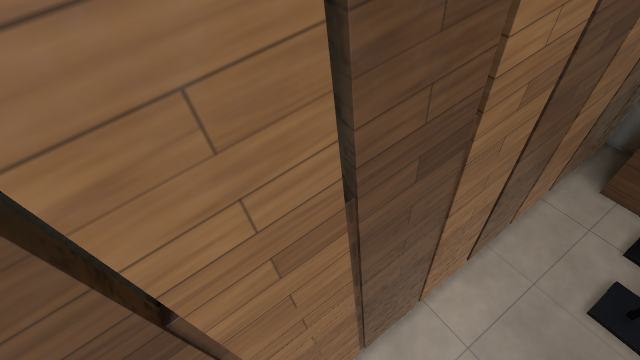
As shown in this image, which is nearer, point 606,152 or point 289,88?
point 289,88

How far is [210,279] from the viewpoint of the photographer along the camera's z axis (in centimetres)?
52.2

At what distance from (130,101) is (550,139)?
4.715ft

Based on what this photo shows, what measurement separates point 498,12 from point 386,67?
245 mm

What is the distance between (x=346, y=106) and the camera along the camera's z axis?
0.490 meters

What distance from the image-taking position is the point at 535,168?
4.688ft

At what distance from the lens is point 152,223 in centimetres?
38.8

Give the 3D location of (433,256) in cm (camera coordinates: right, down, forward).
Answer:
(45.2, 30.4, 133.0)

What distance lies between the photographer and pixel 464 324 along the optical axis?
164.0 cm

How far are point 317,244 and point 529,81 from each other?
0.640m

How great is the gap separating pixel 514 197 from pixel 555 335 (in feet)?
2.233

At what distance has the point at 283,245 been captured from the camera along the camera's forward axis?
0.590 m

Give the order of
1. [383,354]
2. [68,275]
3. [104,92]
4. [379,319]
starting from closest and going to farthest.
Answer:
[104,92] < [68,275] < [379,319] < [383,354]

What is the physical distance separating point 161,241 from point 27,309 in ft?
0.474

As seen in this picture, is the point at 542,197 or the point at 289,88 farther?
the point at 542,197

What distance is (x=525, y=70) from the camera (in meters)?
0.749

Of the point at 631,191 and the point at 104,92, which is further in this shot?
the point at 631,191

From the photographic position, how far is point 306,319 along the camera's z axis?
0.887 metres

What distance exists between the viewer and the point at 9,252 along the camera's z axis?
0.310 meters

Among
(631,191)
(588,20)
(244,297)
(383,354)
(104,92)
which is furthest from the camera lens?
(631,191)

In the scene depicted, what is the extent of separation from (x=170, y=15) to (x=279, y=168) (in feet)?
0.764

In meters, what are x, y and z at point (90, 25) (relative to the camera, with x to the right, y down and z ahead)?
(-0.168, -0.113, 0.244)

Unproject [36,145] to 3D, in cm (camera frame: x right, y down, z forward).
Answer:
(-22.9, -2.8, 27.0)
